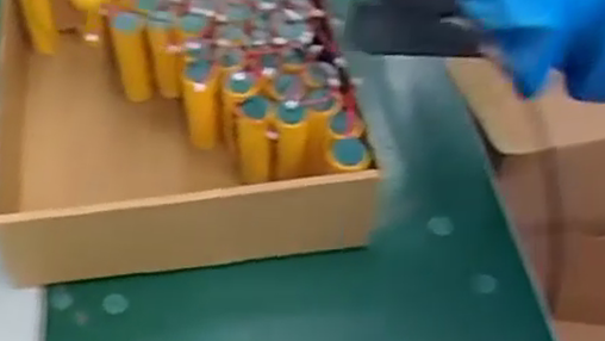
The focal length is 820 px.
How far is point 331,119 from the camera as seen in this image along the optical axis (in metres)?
0.508

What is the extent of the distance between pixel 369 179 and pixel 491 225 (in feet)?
0.382

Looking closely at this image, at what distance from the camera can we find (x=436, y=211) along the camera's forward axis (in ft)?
1.835

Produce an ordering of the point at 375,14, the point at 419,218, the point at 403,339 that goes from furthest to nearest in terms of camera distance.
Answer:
1. the point at 419,218
2. the point at 403,339
3. the point at 375,14

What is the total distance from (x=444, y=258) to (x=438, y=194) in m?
0.054

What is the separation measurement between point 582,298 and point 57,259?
90.8cm

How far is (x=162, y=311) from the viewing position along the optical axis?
19.84 inches

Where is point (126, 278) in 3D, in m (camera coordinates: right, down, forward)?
(-0.110, 0.068, 0.515)

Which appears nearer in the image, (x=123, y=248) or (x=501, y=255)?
(x=123, y=248)

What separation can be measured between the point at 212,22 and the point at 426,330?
23.8 centimetres

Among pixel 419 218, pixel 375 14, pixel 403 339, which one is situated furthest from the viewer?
pixel 419 218

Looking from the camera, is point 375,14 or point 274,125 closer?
point 375,14

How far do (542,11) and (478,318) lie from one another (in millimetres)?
180

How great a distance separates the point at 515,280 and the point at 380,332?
0.092 metres

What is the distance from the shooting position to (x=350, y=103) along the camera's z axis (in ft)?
1.668

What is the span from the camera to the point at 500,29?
1.524 ft

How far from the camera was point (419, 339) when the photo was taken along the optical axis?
0.499 meters

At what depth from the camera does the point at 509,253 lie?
546 millimetres

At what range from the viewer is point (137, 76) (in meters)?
0.580

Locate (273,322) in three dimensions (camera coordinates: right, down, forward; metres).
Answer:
(-0.018, 0.090, 0.502)

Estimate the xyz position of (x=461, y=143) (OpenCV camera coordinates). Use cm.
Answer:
(11.2, -2.0, 62.1)

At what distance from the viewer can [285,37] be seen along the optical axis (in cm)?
54.0
